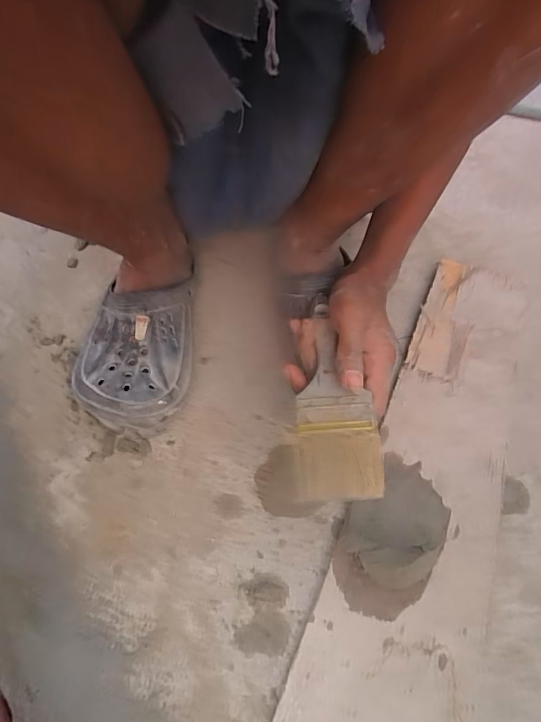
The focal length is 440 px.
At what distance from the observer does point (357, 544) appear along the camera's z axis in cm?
33.2

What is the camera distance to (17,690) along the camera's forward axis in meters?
0.297

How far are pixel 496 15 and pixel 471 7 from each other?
0.012 m

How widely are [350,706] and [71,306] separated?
46.2 centimetres

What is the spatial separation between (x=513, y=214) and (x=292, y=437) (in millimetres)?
464

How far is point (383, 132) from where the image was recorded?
0.930ft

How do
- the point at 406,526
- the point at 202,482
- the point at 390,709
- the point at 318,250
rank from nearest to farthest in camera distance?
the point at 390,709, the point at 406,526, the point at 202,482, the point at 318,250

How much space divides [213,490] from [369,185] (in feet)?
0.917

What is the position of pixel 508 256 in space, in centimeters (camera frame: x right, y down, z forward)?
(29.4, -12.9, 53.8)

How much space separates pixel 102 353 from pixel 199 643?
26.0cm

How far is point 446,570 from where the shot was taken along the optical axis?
33.0cm

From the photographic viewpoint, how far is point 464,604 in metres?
0.315

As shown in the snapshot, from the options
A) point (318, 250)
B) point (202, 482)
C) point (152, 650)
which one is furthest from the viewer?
point (318, 250)

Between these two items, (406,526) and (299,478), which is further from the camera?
(406,526)

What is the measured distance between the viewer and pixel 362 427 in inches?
12.68

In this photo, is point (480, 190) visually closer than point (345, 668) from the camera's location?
No

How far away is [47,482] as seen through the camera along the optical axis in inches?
15.27

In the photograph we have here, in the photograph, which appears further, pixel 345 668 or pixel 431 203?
pixel 431 203

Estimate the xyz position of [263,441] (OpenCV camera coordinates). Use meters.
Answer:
(-0.007, 0.074, 0.406)

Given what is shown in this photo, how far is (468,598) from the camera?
0.317 metres

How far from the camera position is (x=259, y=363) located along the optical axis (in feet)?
1.515

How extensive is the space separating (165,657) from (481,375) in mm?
361

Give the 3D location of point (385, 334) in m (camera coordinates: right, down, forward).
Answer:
(0.093, -0.021, 0.350)
